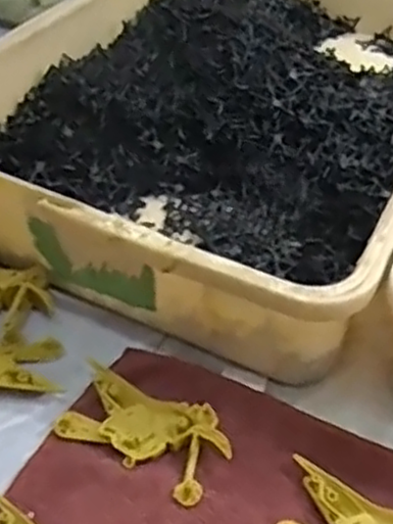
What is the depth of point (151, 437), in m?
0.42
